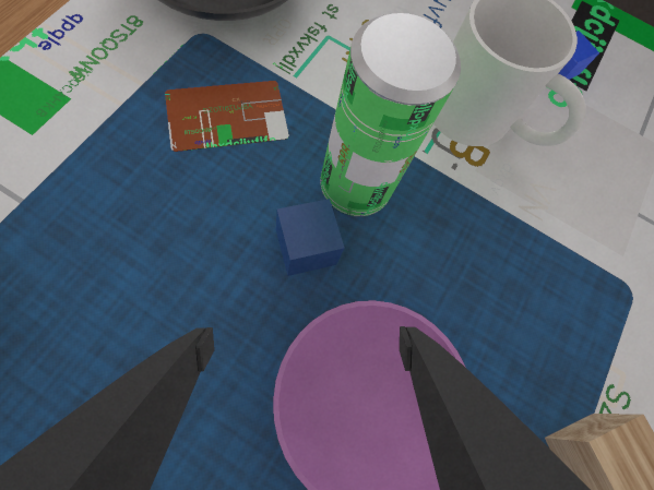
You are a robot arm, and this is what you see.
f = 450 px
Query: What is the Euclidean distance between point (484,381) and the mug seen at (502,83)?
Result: 19.4 cm.
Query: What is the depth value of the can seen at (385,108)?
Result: 20.8 cm.
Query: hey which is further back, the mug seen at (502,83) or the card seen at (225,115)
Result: The card.
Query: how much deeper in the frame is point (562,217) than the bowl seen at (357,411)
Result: 7.2 cm.
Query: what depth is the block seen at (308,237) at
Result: 27.6 cm.
